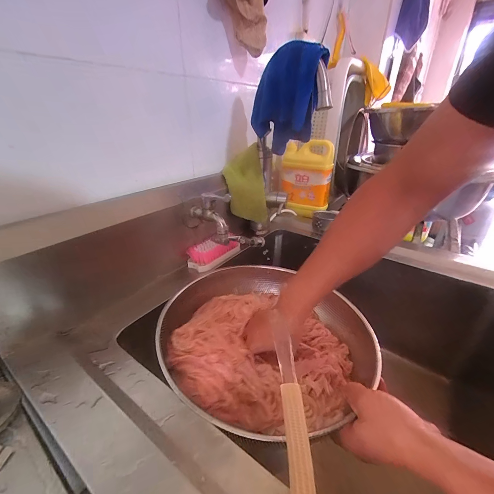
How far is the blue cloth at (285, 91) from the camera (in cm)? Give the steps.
Opposite edges: (300, 40), (274, 154)
Real span ≈ 22.7 cm
Span in pixels = √((300 − 274)² + (154 − 40)²) = 117 px
Focal length ≈ 250 px
Distance from the camera = focal length × real span ÷ span in pixels = 250 × 22.7 ÷ 117 = 48.5 cm
